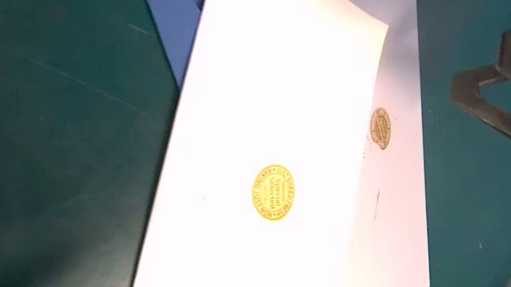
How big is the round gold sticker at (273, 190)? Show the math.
Real span ≈ 2.5 cm
Edges: (273, 165), (273, 220)
Span in pixels = 220 - 165 = 55 px
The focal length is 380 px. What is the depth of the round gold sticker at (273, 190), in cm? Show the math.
Depth = focal length · real span / span in pixels = 380 · 2.5 / 55 = 17.3 cm
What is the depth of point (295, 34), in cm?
19.7
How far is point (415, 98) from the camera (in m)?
0.27
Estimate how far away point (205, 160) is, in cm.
16.3
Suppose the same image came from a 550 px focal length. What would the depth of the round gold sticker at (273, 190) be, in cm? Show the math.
Depth = focal length · real span / span in pixels = 550 · 2.5 / 55 = 25.0 cm
